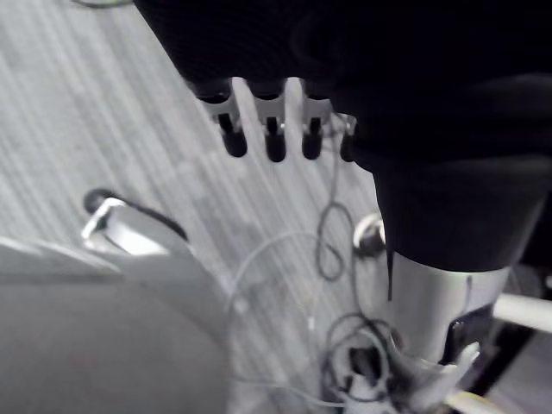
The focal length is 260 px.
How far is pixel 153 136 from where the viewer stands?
540 mm

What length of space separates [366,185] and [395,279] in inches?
25.77

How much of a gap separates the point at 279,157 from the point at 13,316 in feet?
0.715

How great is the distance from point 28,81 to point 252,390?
2.492ft

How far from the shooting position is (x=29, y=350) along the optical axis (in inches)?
6.45

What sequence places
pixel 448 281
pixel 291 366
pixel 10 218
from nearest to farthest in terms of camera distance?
pixel 448 281 → pixel 10 218 → pixel 291 366

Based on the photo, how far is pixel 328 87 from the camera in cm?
6.6

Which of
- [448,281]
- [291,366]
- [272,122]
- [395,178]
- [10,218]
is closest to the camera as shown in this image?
[395,178]

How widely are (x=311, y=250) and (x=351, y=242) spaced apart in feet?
0.423

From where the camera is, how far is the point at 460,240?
8.0cm

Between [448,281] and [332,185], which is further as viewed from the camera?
[332,185]

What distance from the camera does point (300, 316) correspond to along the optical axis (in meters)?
0.665

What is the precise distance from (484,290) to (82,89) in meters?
0.663

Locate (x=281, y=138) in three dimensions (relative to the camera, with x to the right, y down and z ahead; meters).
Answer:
(-0.002, -0.062, 0.207)

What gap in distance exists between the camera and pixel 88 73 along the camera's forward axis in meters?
0.499

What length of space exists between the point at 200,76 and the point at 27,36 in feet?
2.151

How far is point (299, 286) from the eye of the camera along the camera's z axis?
0.667 m

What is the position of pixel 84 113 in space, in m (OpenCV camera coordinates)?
(-0.377, -0.194, 0.493)

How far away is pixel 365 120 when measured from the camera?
0.068m

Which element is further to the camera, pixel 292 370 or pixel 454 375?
pixel 292 370

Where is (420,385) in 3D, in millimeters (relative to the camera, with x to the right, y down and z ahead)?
(107, 133, 209)

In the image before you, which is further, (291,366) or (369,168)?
(291,366)

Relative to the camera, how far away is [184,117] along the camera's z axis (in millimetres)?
567
